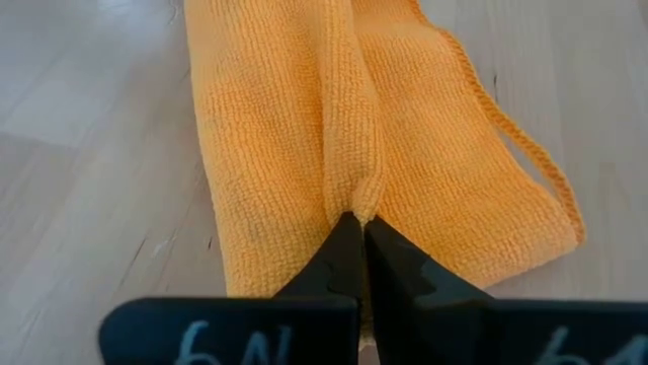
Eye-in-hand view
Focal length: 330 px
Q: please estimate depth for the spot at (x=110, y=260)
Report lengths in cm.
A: That's 11.9 cm.
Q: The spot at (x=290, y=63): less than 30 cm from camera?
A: yep
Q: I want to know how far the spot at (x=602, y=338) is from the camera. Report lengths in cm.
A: It's 3.5 cm away.
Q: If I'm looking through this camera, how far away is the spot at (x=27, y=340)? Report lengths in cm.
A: The depth is 10.7 cm.
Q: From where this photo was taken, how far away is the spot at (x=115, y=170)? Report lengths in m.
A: The depth is 0.132 m.
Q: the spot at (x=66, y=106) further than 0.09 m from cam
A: yep
